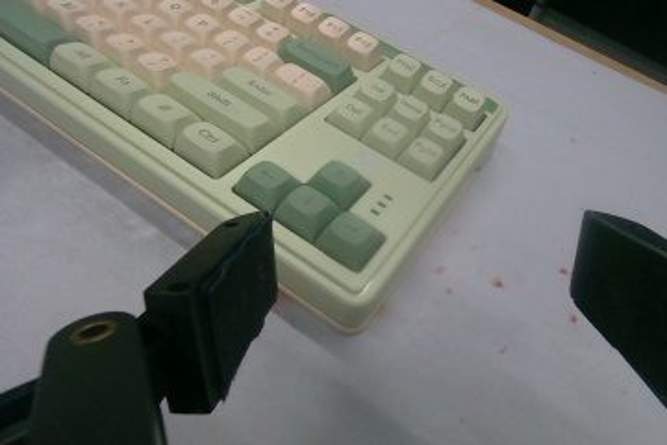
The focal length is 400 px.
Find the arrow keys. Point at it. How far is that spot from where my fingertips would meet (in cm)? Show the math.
Where the fingertips would meet: pixel (423, 246), depth ~ 11.2 cm
Arrow keys: pixel (310, 210), depth ~ 14.2 cm
Ahead = object depth - fingertip depth = 14.2 - 11.2 = 3.0 cm
Right of the fingertips ~ -3.8 cm
Down from the fingertips ~ -1.1 cm
Total distance = sqrt(ahead**2 + right**2 + down**2) = sqrt(3.0**2 + (-3.8)**2 + (-1.1)**2) = 5.0 cm
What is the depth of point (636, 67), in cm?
142.9
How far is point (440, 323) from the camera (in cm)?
16.1
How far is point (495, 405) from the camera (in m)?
0.146
